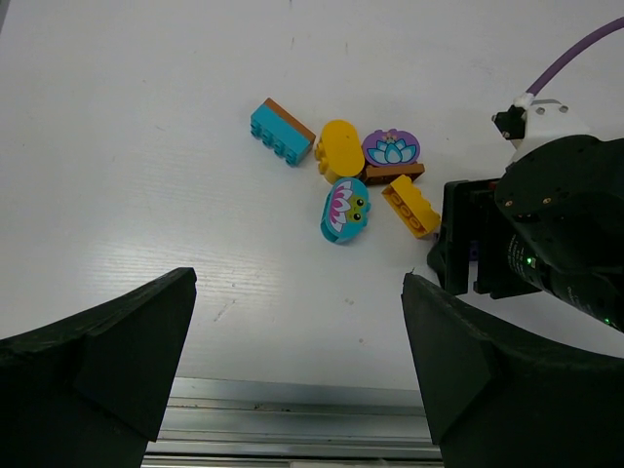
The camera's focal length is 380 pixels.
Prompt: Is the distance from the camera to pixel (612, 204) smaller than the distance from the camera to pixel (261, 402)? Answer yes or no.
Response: Yes

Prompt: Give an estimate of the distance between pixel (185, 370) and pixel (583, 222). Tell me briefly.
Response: Roughly 331 mm.

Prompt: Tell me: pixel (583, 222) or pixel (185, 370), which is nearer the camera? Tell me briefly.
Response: Pixel (583, 222) is nearer.

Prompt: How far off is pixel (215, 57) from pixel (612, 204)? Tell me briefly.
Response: Roughly 395 mm in a straight line.

